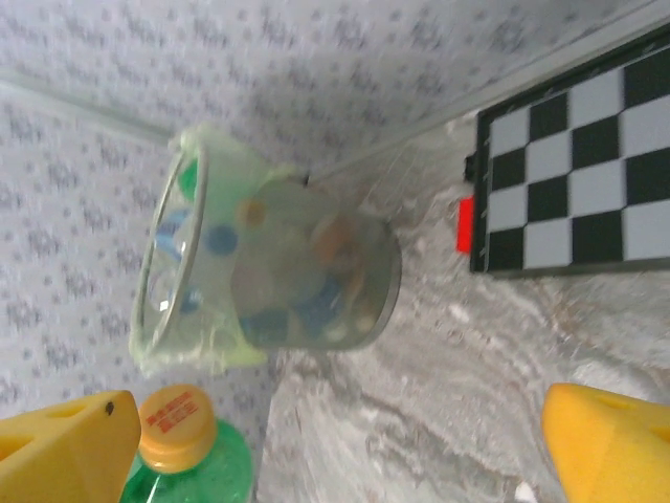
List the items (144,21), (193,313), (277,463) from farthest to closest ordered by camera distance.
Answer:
(277,463)
(144,21)
(193,313)

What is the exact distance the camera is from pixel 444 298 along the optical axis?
48.0 centimetres

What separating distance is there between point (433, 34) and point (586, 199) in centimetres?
25.4

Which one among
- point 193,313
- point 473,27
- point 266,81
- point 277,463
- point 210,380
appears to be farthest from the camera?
point 210,380

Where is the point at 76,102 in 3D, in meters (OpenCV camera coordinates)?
(-0.438, -0.253, 0.683)

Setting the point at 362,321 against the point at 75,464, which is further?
the point at 362,321

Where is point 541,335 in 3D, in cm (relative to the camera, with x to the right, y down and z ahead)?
(18.9, 7.7, 37.4)

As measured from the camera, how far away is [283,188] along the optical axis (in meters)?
0.482

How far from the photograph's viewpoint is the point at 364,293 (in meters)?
0.517

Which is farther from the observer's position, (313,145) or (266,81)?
(313,145)

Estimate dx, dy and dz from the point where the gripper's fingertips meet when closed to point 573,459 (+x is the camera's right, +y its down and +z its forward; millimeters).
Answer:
(48, 7, -10)

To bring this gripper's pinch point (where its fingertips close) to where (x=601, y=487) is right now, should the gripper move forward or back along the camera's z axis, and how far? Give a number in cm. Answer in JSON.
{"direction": "back", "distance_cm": 1.8}

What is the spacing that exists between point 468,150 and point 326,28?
22.0 cm

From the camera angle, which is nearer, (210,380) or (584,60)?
(584,60)

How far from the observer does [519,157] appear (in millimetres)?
387

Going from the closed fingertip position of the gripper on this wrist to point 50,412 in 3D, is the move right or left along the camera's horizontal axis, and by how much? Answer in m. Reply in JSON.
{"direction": "left", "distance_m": 0.057}

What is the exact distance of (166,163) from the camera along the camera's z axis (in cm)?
77.6

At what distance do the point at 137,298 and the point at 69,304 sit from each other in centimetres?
19.9

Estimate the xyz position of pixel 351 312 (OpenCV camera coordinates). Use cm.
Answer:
(1.9, 7.6, 51.3)

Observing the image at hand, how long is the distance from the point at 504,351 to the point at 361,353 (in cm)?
23.0

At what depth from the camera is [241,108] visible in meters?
0.662

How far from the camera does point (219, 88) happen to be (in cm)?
61.3

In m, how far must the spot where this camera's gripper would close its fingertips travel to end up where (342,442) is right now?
0.537

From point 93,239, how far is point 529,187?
2.218 ft

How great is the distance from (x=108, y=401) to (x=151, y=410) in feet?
0.257

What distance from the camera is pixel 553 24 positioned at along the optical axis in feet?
1.361

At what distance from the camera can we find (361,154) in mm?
713
